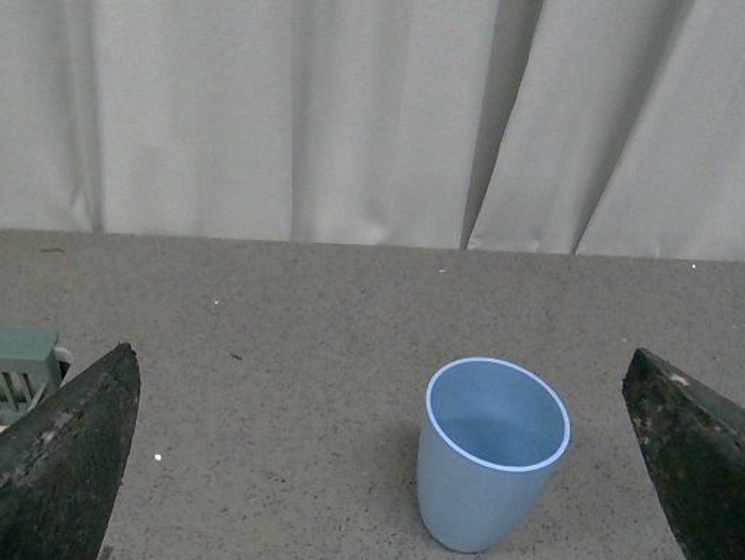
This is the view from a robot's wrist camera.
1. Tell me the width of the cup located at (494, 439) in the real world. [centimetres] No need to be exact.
Roughly 7 cm.
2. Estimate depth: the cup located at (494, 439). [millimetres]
Roughly 370 mm.
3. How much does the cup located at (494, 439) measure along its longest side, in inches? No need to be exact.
Roughly 4 in.
